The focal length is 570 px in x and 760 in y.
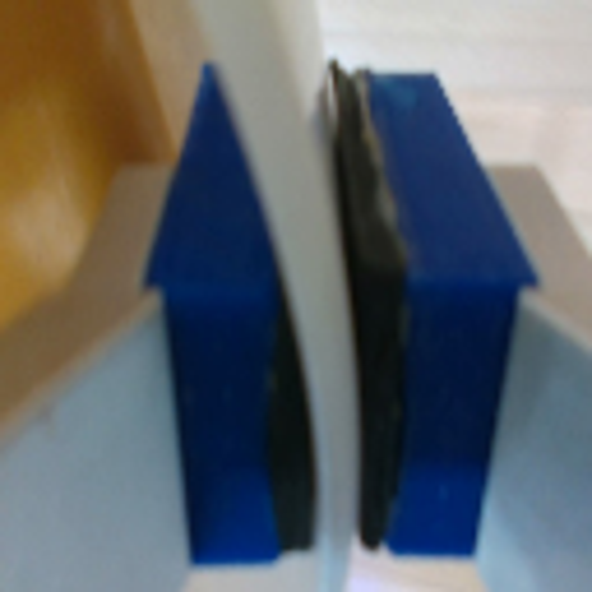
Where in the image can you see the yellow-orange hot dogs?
(67, 164)

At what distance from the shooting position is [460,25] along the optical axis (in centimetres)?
24.4
